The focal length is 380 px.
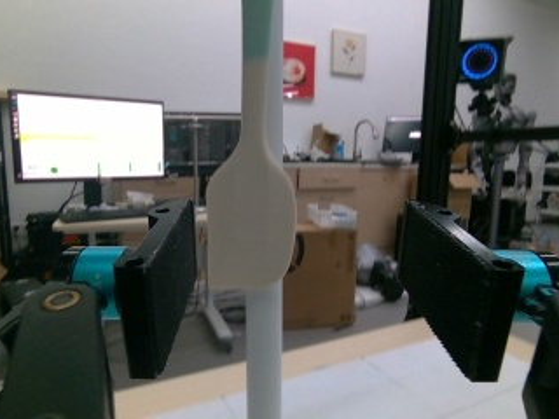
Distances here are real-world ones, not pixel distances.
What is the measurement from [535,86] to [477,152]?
6.798 feet

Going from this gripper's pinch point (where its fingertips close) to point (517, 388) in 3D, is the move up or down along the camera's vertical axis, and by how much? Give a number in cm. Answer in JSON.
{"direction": "down", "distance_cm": 20.6}

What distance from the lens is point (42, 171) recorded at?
144.5 centimetres

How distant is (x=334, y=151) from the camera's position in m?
3.411

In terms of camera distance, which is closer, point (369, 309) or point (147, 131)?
point (147, 131)

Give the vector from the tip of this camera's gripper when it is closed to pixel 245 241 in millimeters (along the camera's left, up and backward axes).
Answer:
(20, -7, -46)

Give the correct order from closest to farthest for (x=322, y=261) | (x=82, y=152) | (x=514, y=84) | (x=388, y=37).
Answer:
1. (x=82, y=152)
2. (x=322, y=261)
3. (x=514, y=84)
4. (x=388, y=37)

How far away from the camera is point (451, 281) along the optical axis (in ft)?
0.271

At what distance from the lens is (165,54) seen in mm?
2747

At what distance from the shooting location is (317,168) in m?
2.872

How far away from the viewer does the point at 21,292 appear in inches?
56.47

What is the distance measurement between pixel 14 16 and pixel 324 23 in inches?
92.44

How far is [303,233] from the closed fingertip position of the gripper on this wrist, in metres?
1.772

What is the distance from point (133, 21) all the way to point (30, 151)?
5.396 feet

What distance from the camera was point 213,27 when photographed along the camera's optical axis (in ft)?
9.433

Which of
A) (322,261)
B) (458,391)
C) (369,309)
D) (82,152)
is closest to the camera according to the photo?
(458,391)

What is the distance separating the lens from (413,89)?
12.571ft

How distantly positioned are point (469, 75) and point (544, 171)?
507.9 cm

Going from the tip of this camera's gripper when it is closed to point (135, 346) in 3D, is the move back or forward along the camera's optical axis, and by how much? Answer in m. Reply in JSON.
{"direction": "back", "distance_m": 0.043}

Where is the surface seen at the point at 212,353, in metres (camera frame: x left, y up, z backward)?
(0.314, -0.669, -1.744)

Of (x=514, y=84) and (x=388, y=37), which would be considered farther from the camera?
(x=388, y=37)

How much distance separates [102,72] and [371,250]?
2224mm

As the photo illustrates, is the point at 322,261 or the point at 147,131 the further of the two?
the point at 322,261

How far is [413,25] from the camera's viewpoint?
146.96 inches

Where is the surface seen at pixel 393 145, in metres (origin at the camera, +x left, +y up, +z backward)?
(-1.084, 0.608, -3.664)

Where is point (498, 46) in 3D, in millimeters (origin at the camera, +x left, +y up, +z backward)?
(-605, 453, -1071)

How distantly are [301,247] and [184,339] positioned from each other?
738mm
